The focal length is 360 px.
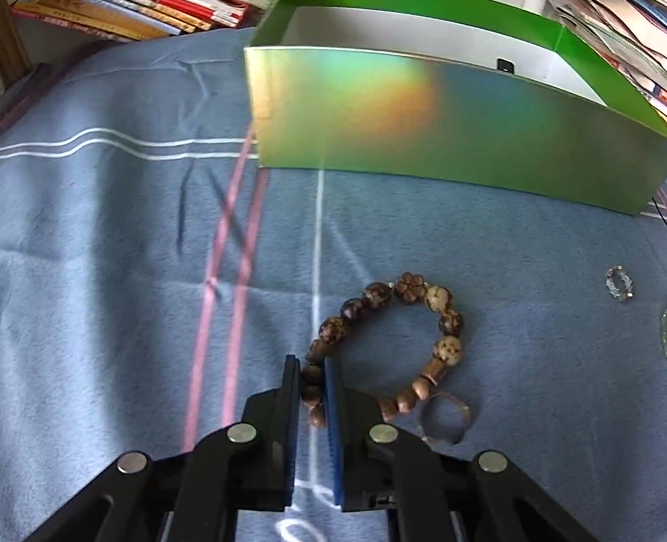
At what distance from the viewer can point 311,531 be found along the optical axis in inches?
3.77

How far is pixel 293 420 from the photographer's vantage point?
0.089 m

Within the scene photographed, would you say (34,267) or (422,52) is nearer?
(34,267)

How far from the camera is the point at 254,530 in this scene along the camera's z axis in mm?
94

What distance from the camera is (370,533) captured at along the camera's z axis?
97 millimetres

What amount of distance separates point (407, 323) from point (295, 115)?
107mm

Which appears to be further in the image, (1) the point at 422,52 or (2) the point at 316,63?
(1) the point at 422,52

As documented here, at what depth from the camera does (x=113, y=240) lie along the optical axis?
152mm

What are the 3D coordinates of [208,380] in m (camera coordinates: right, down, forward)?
(-0.047, 0.041, 0.124)

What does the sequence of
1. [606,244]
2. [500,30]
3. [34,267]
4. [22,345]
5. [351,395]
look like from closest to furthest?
[351,395] → [22,345] → [34,267] → [606,244] → [500,30]

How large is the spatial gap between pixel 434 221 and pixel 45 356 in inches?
7.89

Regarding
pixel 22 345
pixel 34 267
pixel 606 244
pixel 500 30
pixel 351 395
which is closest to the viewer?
pixel 351 395

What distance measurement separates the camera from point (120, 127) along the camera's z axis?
0.203m

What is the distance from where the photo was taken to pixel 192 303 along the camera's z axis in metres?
0.141

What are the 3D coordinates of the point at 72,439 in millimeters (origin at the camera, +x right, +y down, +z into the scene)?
(-104, 68, 102)

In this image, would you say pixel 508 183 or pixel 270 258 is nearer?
pixel 270 258

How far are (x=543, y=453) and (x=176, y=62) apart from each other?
15.11 inches

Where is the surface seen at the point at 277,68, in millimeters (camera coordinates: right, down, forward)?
(-23, -87, 133)

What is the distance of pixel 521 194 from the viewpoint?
0.620 ft

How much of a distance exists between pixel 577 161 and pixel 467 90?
3.35 inches

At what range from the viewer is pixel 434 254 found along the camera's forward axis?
16.1cm

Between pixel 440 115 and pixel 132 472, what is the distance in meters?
0.175

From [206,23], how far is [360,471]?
399mm
